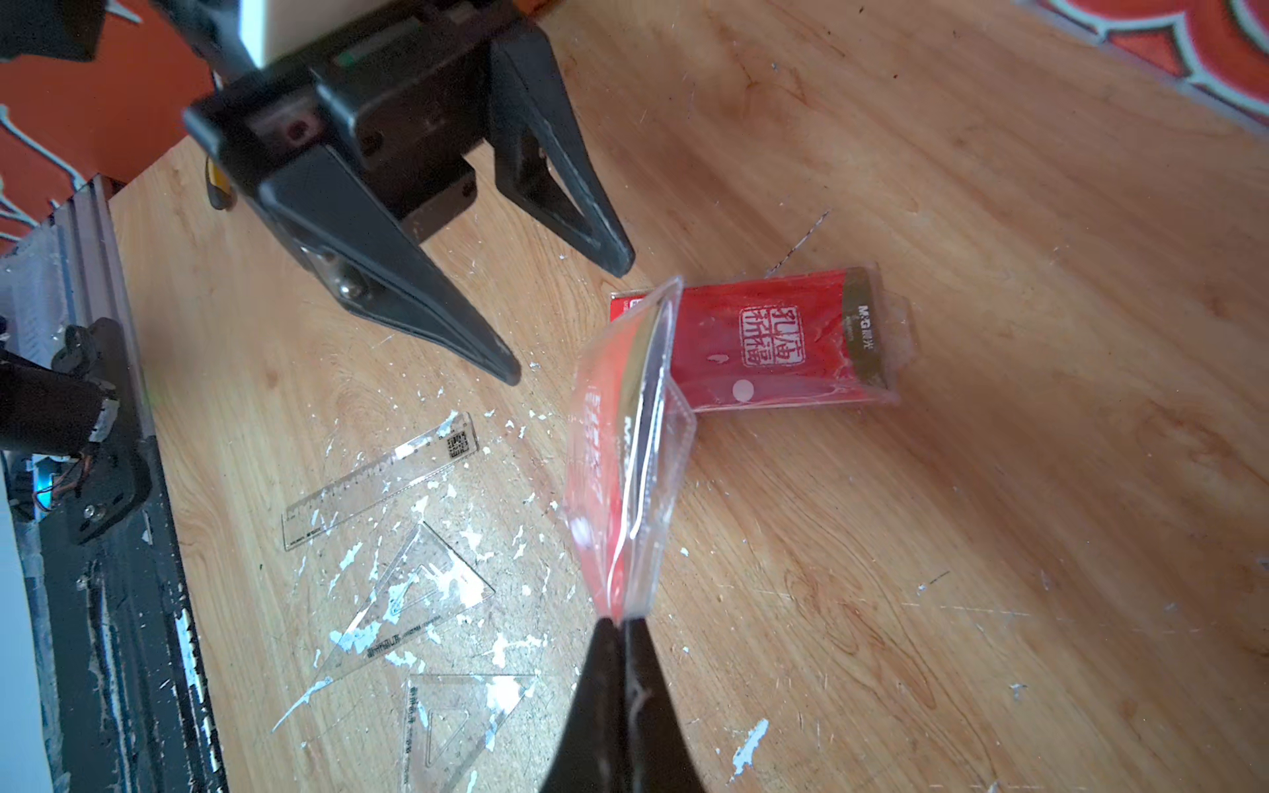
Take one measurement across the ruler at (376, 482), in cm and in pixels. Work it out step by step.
Real size ≈ 16.1 cm
Opposite edges: (282, 535), (473, 428)
Apparent size = √((473 - 282)² + (535 - 428)²) = 219 px
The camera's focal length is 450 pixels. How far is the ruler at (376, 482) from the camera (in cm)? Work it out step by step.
Distance from the camera = focal length × real size / apparent size = 450 × 16.1 / 219 = 33.1 cm
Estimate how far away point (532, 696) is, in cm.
25.0
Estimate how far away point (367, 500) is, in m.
0.309
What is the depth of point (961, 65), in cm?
28.3
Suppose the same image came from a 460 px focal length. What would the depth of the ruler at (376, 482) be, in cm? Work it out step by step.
Distance from the camera = focal length × real size / apparent size = 460 × 16.1 / 219 = 33.8 cm
